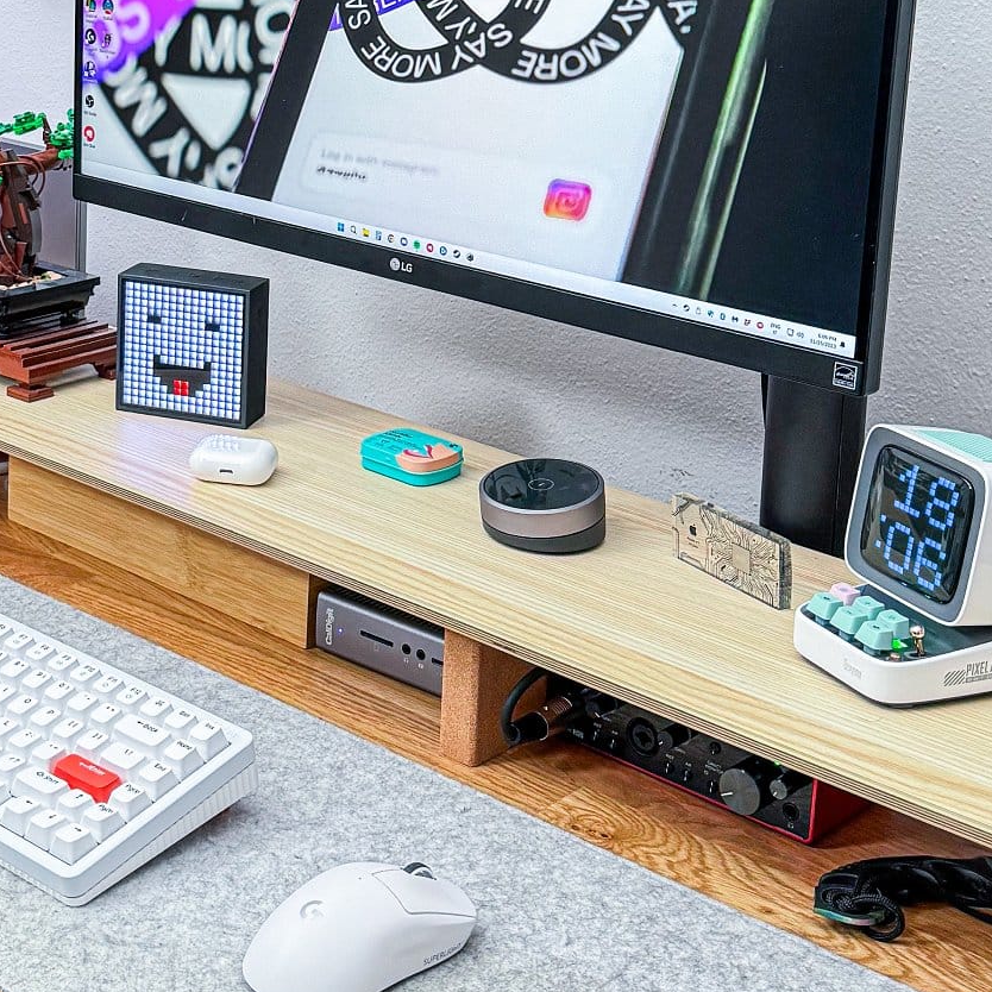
I'd like the distance from the camera to the white wireless mouse near (356, 935). 5.1 feet
